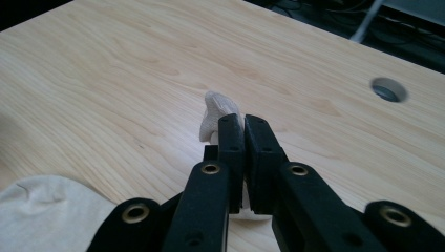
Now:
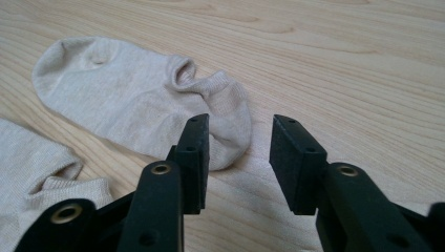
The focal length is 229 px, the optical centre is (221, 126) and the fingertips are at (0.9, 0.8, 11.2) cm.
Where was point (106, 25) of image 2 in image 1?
[146, 102]
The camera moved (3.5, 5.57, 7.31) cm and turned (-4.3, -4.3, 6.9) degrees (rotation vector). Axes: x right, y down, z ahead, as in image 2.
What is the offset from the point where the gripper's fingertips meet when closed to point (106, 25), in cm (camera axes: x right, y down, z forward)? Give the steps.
Same point in image 1: (146, 102)
Lens distortion: small
Without the rotation = (146, 102) rotated by (4.3, 4.3, -6.9) degrees = (161, 93)
Disparity in y = 93 - 25 = 68 px
Pixels from centre = 93 - 126 = -33 px
Depth = (focal length * move down - pixels from centre * move ahead) / disparity = (229 * 5.57 - (-33) * 7.31) / 68 = (1275.53 - (-241.23)) / 68 = 1516.76 / 68 = 22.3 cm
Right of the camera: about -11.3 cm
Down from the camera: about -10.0 cm
Offset = (right, down, depth) - fingertips = (-11.3, -10.0, 22.3) - (0.9, 0.8, 11.2) = (-12.2, -10.8, 11.1) cm
Is that point where the fingertips would close? no
